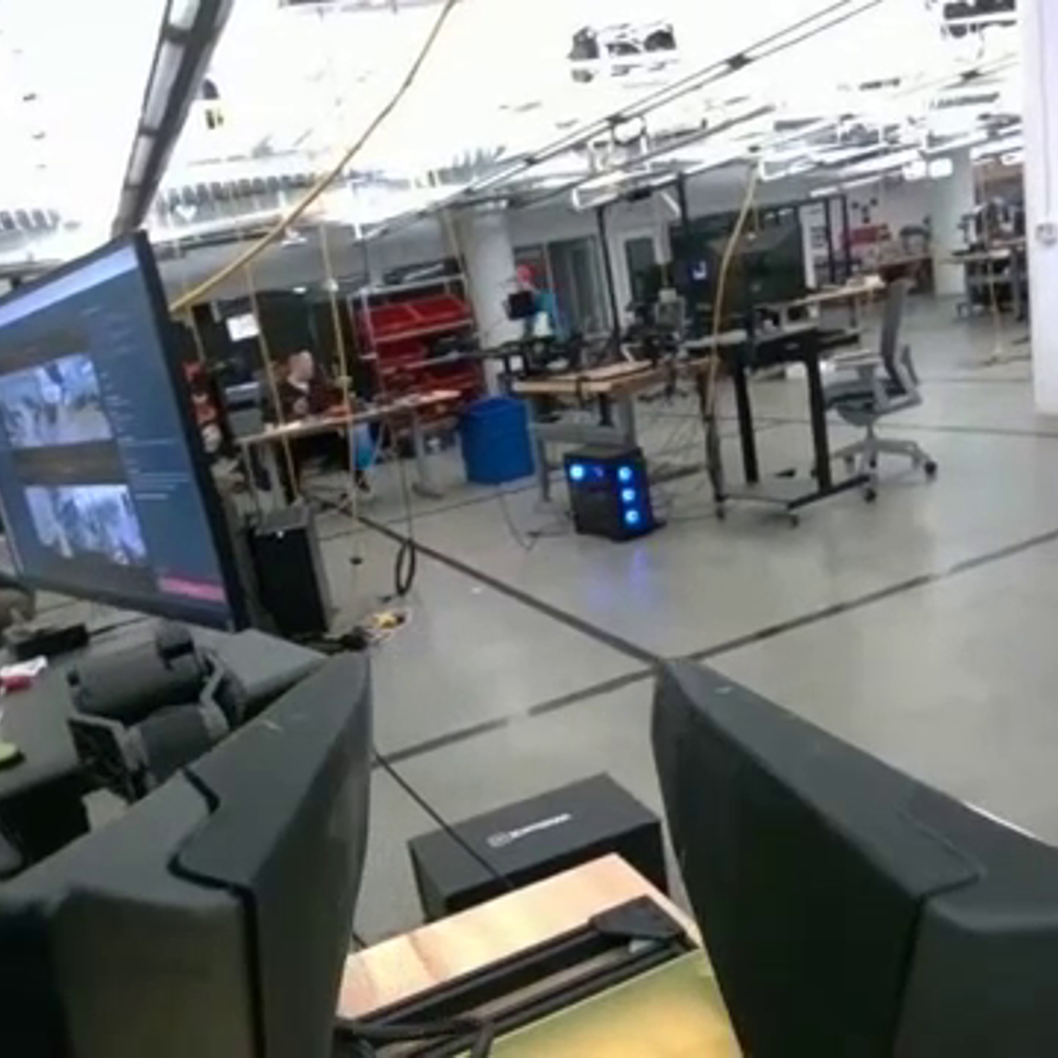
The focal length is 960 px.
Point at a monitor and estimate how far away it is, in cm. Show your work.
Location: (95, 442)
Opposite edges: (43, 277), (134, 605)
Span in the image = √((134 - 43)² + (605 - 277)²) = 340 px
Actual span ≈ 41.0 cm
Distance = focal length × actual span / span in the image = 960 × 41.0 / 340 = 115.8 cm
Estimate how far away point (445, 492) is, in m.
6.909
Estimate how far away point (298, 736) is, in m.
0.084
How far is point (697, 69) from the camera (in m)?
5.557
